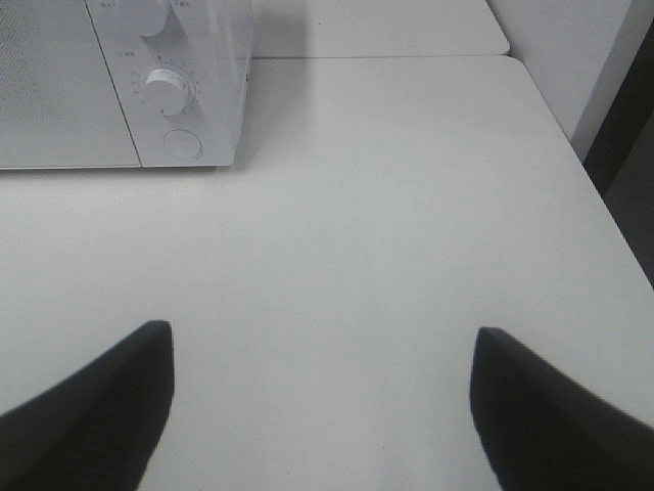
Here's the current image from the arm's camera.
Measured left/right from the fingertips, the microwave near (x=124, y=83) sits 168 mm to the left.
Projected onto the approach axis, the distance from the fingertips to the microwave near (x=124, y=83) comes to 362 mm.
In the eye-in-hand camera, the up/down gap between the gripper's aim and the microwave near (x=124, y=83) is 30 mm up.
